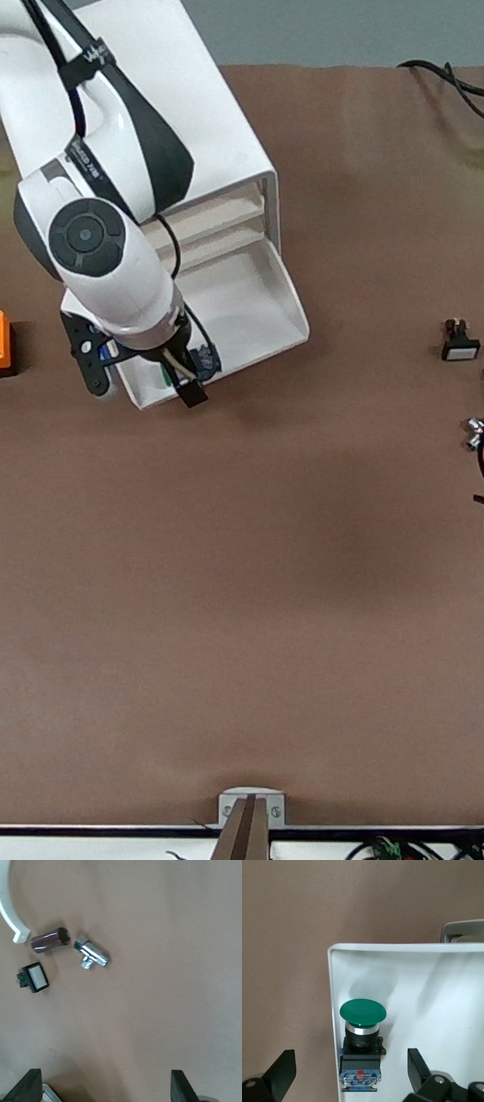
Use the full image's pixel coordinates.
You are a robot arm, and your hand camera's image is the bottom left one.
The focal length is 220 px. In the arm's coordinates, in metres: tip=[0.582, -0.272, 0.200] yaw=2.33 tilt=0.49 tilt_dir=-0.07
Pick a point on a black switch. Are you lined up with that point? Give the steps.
Black switch: at (34, 978)
Where the gripper would land: (161, 988)
Error right in the picture ≈ -0.225 m
Error up in the picture ≈ 0.001 m
Picture right, in the arm's axes = (cos(yaw), sin(yaw)) = (cos(2.33), sin(2.33)) = (-0.688, 0.725)
Picture up, in the arm's axes = (-sin(yaw), cos(yaw)) = (-0.725, -0.688)
Move = error right · picture right + error up · picture up = -0.225 · (-0.688, 0.725) + 0.001 · (-0.725, -0.688) = (0.154, -0.164) m
New position = tip + move = (0.582, -0.272) + (0.154, -0.164) = (0.736, -0.436) m
Distance to move = √(0.154² + (-0.164)²) = 0.225 m
Lined up (within 0.02 m)? 0.225 ≥ 0.02, so no
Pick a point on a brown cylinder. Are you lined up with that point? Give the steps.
Brown cylinder: at (48, 939)
Where the gripper would land: (161, 988)
Error right in the picture ≈ -0.178 m
Error up in the picture ≈ 0.072 m
Picture right, in the arm's axes = (cos(yaw), sin(yaw)) = (cos(2.33), sin(2.33)) = (-0.688, 0.725)
Picture up, in the arm's axes = (-sin(yaw), cos(yaw)) = (-0.725, -0.688)
Move = error right · picture right + error up · picture up = -0.178 · (-0.688, 0.725) + 0.072 · (-0.725, -0.688) = (0.070, -0.179) m
New position = tip + move = (0.582, -0.272) + (0.070, -0.179) = (0.652, -0.451) m
Distance to move = √(0.070² + (-0.179)²) = 0.192 m
Lined up (within 0.02 m)? 0.192 ≥ 0.02, so no
